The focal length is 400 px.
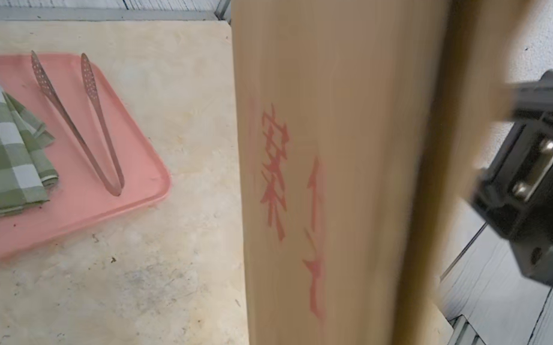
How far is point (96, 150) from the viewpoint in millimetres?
499

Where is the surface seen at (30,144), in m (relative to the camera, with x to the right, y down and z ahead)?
(-0.256, -0.025, 0.453)

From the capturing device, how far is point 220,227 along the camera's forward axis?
0.53 meters

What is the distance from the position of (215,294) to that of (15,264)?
0.20 meters

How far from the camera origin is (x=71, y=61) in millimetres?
555

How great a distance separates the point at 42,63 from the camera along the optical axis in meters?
0.52

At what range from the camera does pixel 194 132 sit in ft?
1.98

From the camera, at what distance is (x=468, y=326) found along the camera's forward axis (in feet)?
2.30

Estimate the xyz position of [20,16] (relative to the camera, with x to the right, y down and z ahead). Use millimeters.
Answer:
(-320, -181, 559)

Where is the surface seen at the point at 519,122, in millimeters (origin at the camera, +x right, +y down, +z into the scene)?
(104, -20, 164)

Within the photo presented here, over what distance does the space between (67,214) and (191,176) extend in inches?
6.34

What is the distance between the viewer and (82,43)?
58.7 centimetres

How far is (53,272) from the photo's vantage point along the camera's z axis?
1.313ft

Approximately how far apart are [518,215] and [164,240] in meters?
0.40

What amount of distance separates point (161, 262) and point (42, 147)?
0.565 feet

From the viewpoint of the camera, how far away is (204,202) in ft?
1.79
